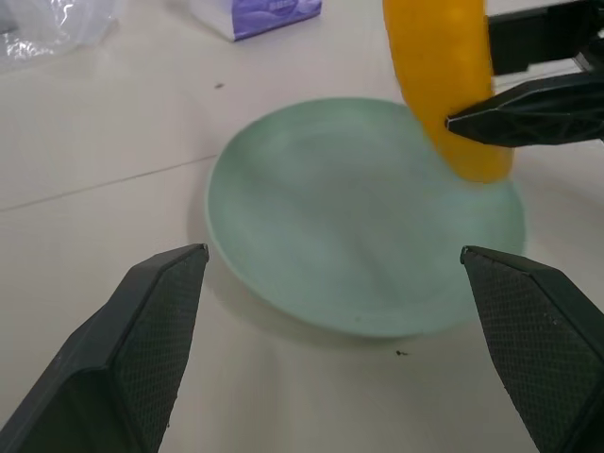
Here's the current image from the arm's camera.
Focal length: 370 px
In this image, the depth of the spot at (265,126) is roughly 10.5 in.
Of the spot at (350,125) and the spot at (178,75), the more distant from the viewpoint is the spot at (178,75).
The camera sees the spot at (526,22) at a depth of 6.4 in.
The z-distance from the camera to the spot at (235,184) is 9.3 in.
